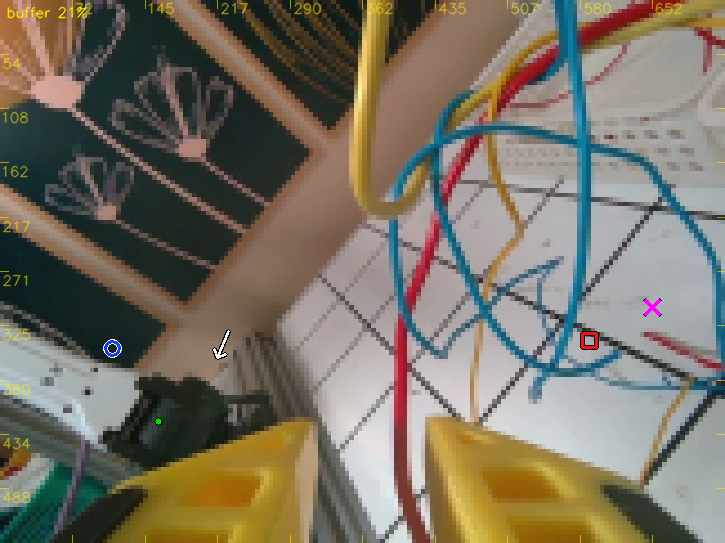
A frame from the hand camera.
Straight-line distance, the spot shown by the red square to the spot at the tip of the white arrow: 589 mm.
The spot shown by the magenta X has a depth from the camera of 267 mm.
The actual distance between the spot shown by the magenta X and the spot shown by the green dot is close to 367 mm.
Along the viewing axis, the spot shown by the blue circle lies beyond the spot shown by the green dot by 307 mm.
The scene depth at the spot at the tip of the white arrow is 725 mm.
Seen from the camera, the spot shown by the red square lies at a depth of 283 mm.
